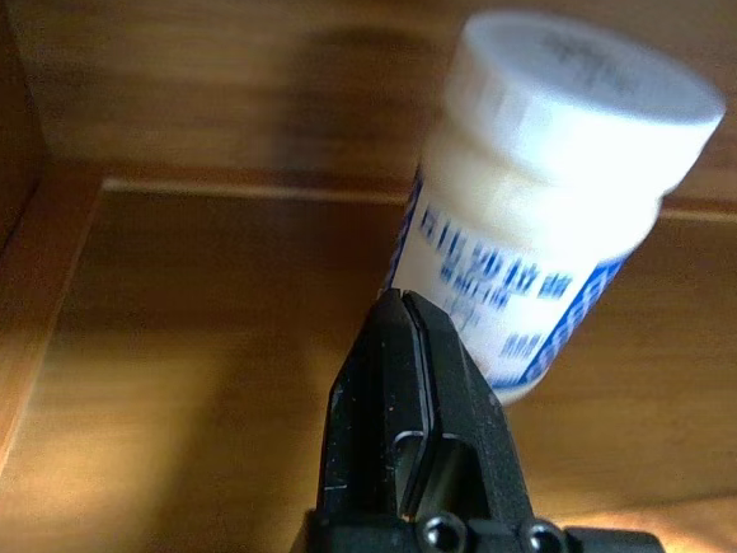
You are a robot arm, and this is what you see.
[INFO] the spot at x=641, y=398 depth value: 17 centimetres
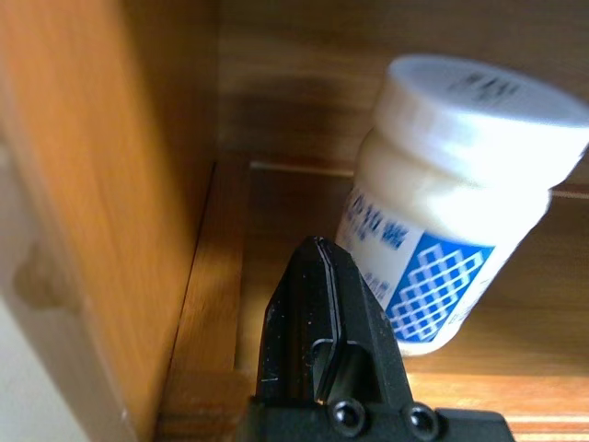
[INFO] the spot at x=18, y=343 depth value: 7 centimetres
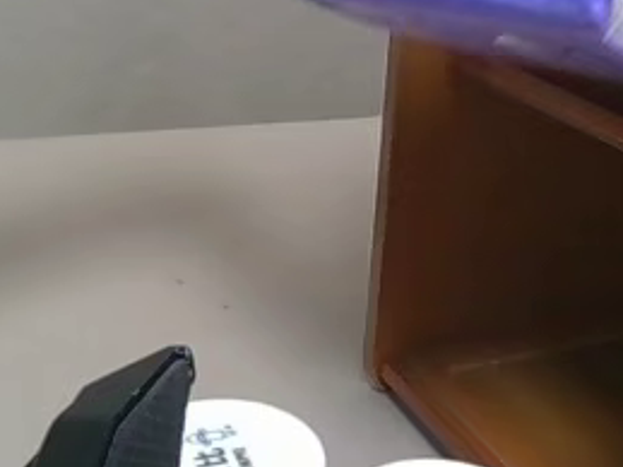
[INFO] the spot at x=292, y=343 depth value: 45 centimetres
